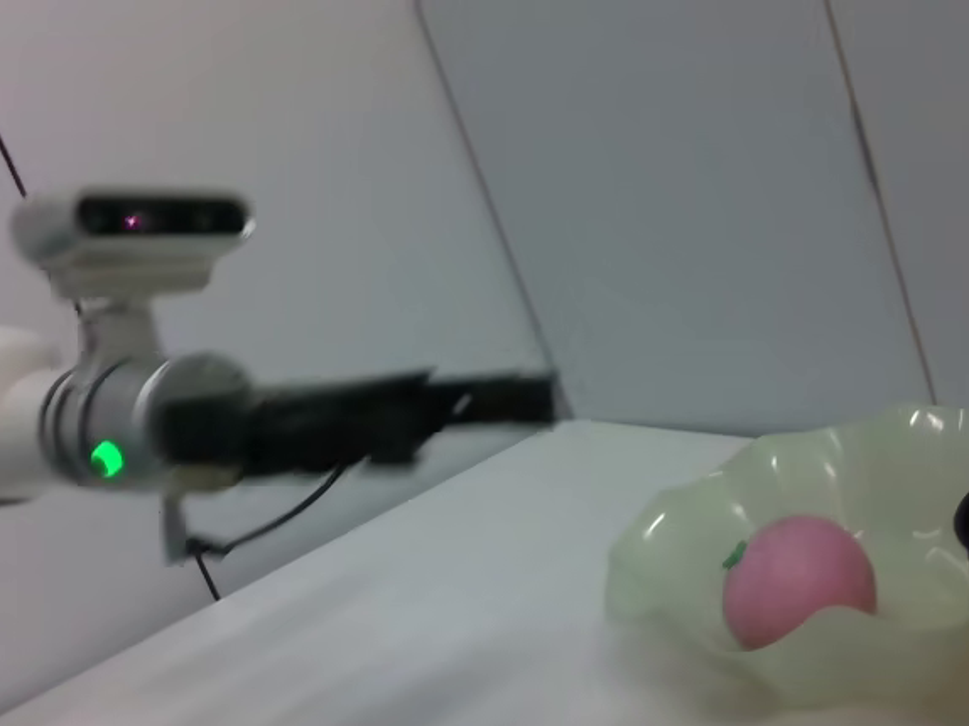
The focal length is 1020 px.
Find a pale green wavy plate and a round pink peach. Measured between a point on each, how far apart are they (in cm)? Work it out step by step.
Pale green wavy plate: at (684, 558), depth ~ 53.3 cm
Round pink peach: at (797, 578), depth ~ 43.1 cm
Gap across the image ~ 2.9 cm
Depth gap = 53.3 - 43.1 = 10.2 cm
Straight-line distance = sqrt(gap across the image**2 + depth gap**2) = sqrt(2.9**2 + 10.2**2) = 10.6 cm
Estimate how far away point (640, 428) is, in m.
0.867
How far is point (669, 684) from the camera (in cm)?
48.1
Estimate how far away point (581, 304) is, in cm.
87.8
